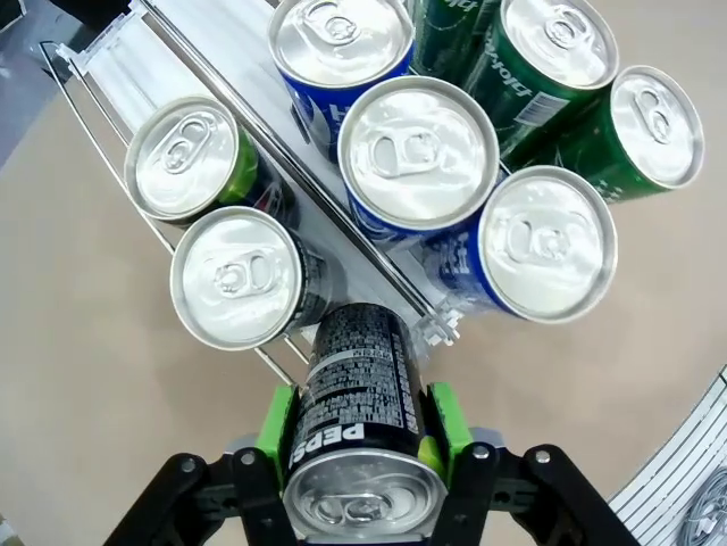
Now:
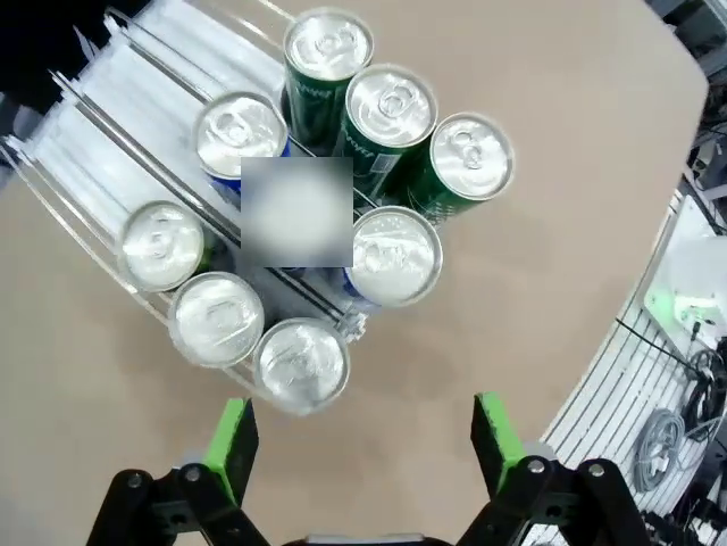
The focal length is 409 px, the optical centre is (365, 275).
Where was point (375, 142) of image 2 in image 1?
[540, 72]
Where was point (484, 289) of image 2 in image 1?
[601, 305]
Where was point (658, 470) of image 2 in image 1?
[703, 531]
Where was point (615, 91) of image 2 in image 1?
out of view
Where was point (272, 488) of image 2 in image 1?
hidden
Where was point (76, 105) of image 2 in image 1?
[143, 16]
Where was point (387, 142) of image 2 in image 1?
[556, 77]
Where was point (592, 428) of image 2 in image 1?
[656, 477]
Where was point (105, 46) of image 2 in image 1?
out of view
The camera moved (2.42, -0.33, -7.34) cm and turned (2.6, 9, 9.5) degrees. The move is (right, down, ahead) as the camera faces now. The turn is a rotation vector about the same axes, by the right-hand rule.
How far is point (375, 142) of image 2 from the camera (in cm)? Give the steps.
Match in image 1: (540, 72)
Lens distortion: too large to triangulate
Depth by eye: about 20.8 cm
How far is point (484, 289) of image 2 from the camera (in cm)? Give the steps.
Match in image 1: (601, 305)
Lens distortion: too large to triangulate
Depth by eye: about 36.7 cm
